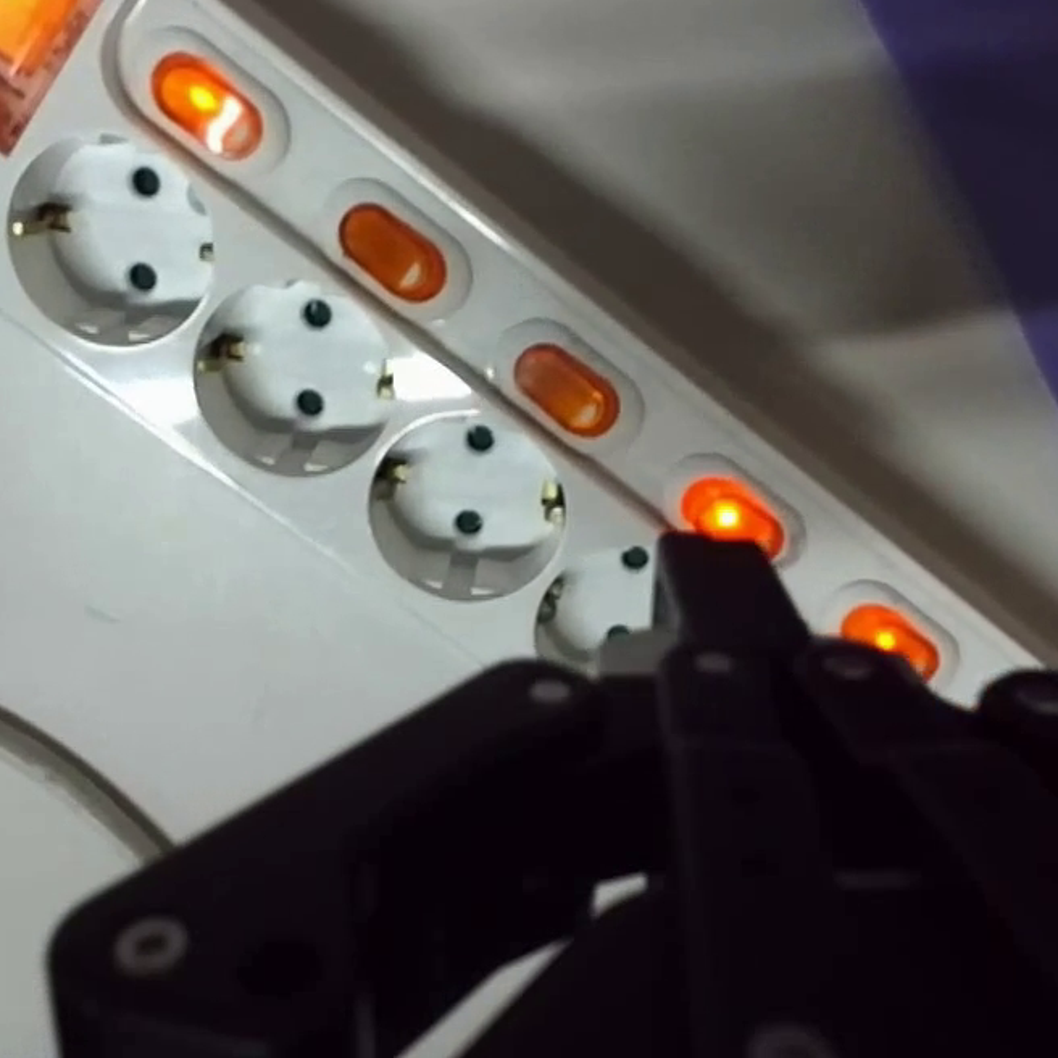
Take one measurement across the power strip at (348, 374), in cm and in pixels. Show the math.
True span ≈ 7.4 cm
Edges: (254, 503), (475, 203)
Span in the image = √((475 - 254)² + (503 - 203)²) = 373 px
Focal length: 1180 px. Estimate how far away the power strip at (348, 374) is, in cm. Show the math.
Depth = focal length × true span / span in the image = 1180 × 7.4 / 373 = 23.4 cm
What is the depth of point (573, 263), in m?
0.252
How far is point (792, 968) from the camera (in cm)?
7.5
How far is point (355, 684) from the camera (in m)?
0.296
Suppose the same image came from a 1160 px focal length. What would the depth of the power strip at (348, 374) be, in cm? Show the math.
Depth = focal length × true span / span in the image = 1160 × 7.4 / 373 = 23.0 cm
